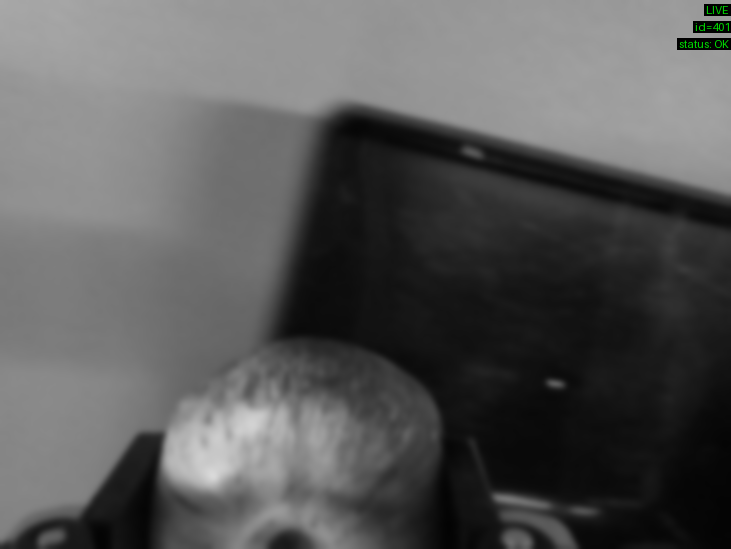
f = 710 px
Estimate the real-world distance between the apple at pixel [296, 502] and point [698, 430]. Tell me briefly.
Around 33.1 cm, point to point.
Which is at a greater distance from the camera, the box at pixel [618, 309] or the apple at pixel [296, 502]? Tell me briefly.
That's the box.
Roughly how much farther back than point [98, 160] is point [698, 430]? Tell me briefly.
Around 6.7 cm deeper.
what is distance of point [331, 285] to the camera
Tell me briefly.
The camera is 35.6 cm from point [331, 285].
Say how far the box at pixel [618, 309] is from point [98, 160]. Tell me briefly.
Approximately 27.1 cm.
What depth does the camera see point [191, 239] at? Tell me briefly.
I'd say 34.5 cm.
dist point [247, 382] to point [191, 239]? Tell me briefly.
About 21.0 cm, straight-line.
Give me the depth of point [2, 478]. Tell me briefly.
The camera is 36.8 cm from point [2, 478].
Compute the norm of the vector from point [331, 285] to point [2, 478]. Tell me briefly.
About 19.7 cm apart.
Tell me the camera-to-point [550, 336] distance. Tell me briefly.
It's about 37.4 cm away.
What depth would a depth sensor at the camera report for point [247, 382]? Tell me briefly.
14.8 cm or so.
